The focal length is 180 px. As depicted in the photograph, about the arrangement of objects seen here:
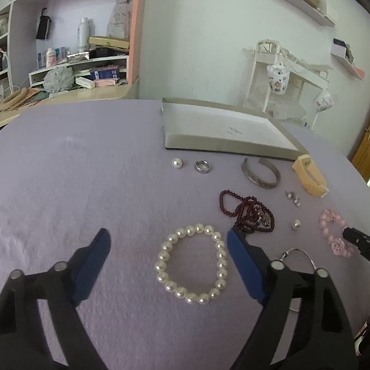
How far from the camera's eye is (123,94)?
47.2 centimetres

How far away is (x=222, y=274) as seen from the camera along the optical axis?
0.135 metres

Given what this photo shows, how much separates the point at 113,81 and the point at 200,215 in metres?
0.619

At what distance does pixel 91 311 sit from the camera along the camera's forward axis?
0.093 meters

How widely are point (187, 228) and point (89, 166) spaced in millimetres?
150

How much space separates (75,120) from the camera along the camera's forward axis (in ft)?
0.969

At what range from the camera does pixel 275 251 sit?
0.525ft

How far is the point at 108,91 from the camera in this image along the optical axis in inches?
19.22

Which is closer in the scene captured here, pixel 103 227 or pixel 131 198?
pixel 103 227

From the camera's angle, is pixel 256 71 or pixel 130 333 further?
pixel 256 71

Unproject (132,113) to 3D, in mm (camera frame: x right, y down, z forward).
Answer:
(-109, -151, 337)

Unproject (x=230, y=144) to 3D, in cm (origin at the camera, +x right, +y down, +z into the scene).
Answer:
(7.2, -6.3, 26.3)

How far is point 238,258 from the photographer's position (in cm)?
9.3

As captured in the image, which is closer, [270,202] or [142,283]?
[142,283]

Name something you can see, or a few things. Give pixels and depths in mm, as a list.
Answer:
- open box (227,142): 259 mm

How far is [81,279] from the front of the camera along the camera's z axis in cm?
6.1

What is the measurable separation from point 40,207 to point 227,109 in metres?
0.439

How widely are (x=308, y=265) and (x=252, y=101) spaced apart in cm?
84.7
